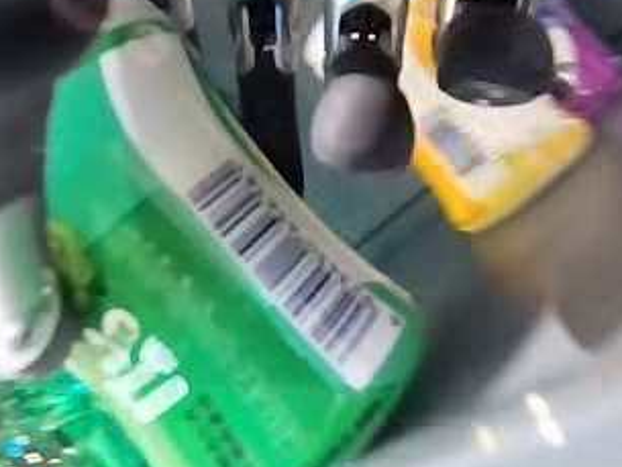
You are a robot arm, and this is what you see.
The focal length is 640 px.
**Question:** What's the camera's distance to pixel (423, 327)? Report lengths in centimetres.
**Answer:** About 11.4 centimetres from the camera.

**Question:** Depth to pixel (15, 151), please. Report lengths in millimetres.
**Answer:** About 71 millimetres from the camera.

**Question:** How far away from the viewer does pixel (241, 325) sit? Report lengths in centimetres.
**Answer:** 10.4 centimetres or so.

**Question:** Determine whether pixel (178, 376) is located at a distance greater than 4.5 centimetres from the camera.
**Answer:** yes

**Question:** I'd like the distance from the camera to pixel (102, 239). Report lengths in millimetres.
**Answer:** I'd say 104 millimetres.

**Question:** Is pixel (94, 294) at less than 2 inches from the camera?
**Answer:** no

